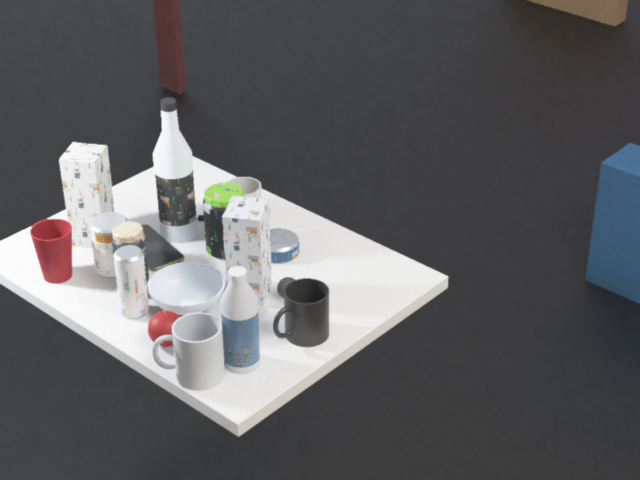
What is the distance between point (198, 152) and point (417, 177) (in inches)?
30.63

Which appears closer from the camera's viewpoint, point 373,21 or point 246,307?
point 246,307

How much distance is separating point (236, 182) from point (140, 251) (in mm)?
366

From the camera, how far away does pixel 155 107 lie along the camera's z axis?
14.836 ft

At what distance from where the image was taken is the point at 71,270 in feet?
7.651

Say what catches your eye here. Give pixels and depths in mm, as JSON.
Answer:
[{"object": "bottle", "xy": [240, 324], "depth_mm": 2029}]

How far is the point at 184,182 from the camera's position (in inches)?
93.39

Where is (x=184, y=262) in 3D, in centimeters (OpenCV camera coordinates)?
(-25.9, 4.3, 229.9)

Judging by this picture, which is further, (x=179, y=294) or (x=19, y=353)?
(x=19, y=353)

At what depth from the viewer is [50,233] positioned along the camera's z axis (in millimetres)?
2329

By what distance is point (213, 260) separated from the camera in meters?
2.386

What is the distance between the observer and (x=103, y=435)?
9.838 ft

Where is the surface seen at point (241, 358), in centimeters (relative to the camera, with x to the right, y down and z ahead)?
(-13.5, 20.4, 206.8)

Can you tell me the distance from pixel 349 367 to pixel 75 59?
2259mm

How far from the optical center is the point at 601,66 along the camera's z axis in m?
4.801

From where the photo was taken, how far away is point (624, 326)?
3.361 meters

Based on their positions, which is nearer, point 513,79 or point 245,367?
point 245,367

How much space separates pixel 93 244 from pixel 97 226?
0.041 meters
